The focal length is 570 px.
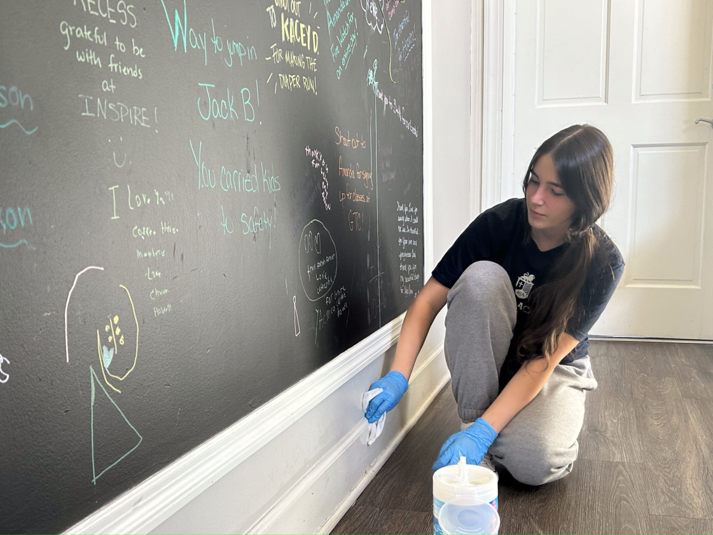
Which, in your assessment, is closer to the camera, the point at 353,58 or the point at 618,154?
the point at 353,58

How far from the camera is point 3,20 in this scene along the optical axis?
1.78ft

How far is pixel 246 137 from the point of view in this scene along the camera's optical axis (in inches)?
35.8

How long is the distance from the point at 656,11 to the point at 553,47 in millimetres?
444

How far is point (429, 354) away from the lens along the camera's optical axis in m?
1.96

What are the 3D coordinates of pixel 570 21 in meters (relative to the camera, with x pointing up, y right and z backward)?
(1.14, 0.99, -2.66)

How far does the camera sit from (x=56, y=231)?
0.60m

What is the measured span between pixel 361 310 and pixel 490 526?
625mm

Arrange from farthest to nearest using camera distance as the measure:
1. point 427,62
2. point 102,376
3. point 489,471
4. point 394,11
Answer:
point 427,62
point 394,11
point 489,471
point 102,376

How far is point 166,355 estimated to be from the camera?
2.49 ft

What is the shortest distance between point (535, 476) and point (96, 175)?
110cm

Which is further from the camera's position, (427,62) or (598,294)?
(427,62)

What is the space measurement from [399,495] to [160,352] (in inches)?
30.6

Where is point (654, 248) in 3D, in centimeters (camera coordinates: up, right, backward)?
(9, 138, -267)

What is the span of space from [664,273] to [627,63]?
3.19ft

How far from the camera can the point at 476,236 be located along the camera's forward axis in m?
1.50

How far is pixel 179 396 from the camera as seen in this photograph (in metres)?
0.79

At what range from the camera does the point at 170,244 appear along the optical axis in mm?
762

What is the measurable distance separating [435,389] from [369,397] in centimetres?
75

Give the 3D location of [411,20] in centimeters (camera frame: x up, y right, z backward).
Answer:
(74, 17, -171)

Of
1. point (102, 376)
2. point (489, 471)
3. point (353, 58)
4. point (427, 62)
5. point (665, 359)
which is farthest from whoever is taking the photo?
point (665, 359)

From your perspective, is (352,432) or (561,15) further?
(561,15)

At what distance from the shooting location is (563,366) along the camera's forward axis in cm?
147
